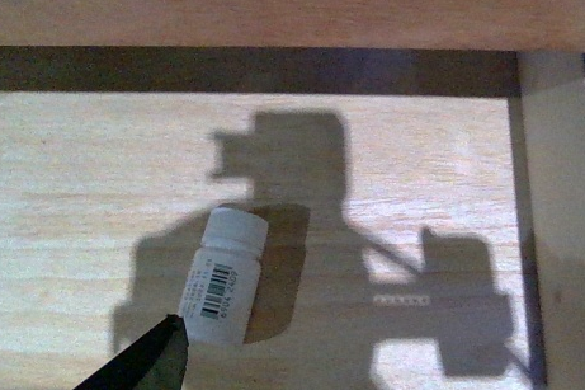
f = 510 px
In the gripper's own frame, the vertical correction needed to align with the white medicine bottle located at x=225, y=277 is 56 mm down.
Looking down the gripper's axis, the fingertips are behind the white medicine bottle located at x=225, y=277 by 96 mm.
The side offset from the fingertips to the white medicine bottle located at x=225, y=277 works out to 60 mm to the left.
